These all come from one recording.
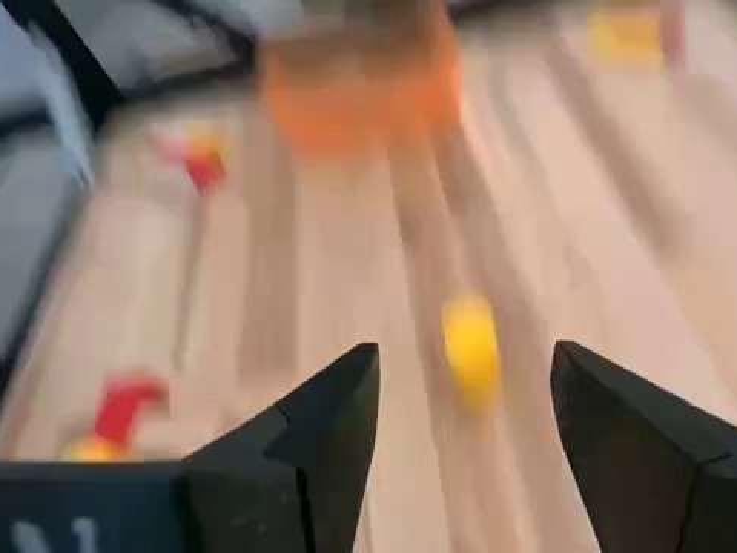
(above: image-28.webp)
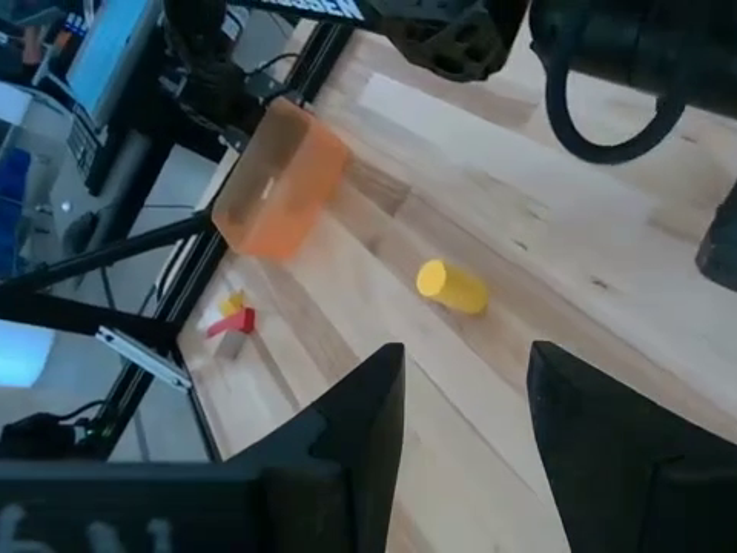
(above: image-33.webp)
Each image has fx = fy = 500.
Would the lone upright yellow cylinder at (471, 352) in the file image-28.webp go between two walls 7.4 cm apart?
yes
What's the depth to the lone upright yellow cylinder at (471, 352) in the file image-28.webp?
about 27.7 cm
